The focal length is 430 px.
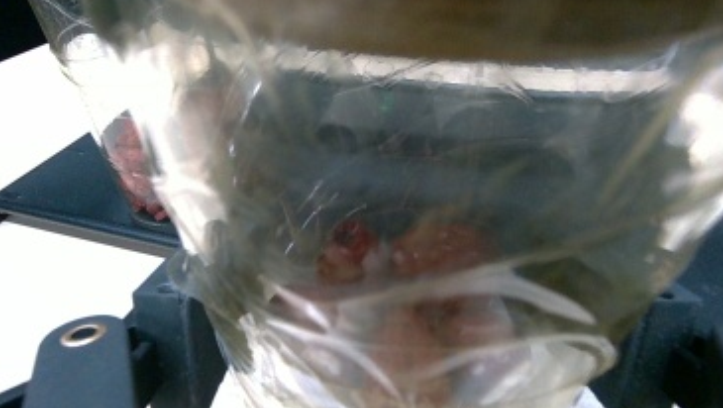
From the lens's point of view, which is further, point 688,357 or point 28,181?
point 28,181

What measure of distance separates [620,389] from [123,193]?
21.2 cm

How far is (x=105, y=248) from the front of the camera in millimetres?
214

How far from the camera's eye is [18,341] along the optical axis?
0.174 meters

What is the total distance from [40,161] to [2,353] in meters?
0.159

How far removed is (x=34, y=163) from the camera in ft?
0.921

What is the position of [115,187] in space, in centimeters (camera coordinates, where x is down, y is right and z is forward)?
(-0.9, -13.5, 23.3)

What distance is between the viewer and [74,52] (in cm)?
15.9

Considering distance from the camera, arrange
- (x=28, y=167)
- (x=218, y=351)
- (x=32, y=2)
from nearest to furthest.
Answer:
(x=218, y=351) < (x=32, y=2) < (x=28, y=167)

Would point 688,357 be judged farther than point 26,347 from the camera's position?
No

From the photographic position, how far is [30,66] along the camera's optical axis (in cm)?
42.3

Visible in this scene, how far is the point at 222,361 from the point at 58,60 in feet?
0.500

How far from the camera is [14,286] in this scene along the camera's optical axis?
0.647 feet

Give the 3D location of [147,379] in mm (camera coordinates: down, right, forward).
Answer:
(28, -34, 66)

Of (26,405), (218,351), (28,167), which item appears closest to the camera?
(26,405)

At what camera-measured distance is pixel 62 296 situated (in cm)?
19.1

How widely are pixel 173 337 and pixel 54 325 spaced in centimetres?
15.2

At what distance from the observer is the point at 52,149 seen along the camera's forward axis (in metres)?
0.293

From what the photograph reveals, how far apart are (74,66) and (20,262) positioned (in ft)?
0.367

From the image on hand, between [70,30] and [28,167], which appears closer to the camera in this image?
[70,30]

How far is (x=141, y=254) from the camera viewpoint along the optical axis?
210mm

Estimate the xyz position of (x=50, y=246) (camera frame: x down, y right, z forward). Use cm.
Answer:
(2.2, -16.0, 21.6)
